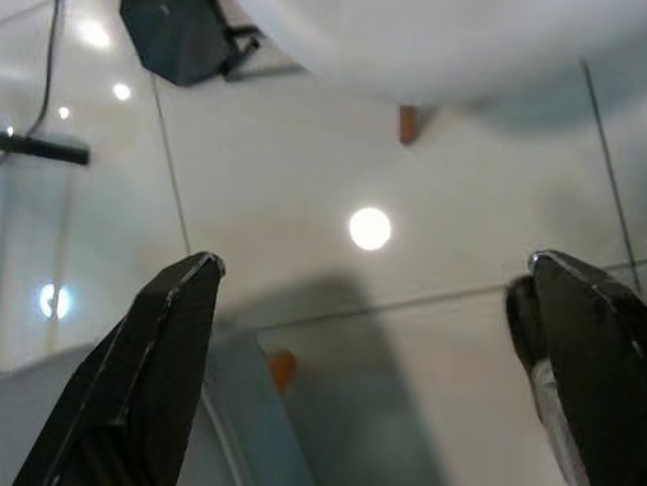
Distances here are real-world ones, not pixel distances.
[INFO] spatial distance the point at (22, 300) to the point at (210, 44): 0.580 meters
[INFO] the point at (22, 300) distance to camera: 0.966 meters
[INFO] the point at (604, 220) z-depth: 0.674 meters
